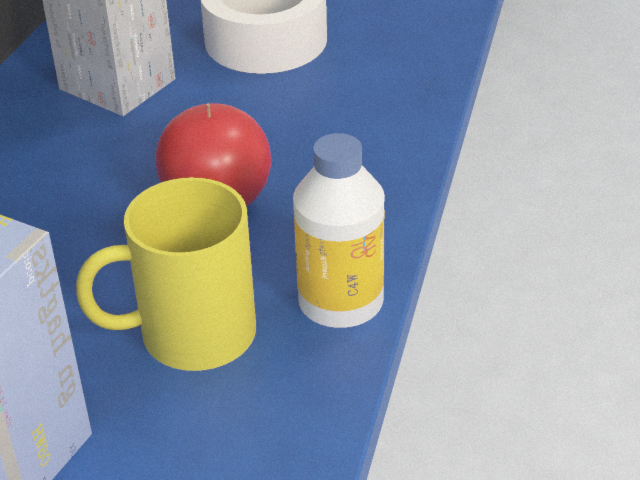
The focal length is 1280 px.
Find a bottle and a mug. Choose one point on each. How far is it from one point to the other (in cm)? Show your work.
Bottle: pixel (339, 236), depth: about 80.1 cm
Mug: pixel (183, 288), depth: about 78.0 cm
Difference in the image plane: about 10.1 cm
Depth difference = 80.1 - 78.0 = 2.1 cm
Straight-line distance = sqrt(difference in the image plane^2 + depth difference^2) = sqrt(10.1^2 + 2.1^2) = 10.3 cm
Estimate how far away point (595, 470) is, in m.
1.813
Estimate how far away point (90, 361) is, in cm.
83.6
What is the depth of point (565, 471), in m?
1.813
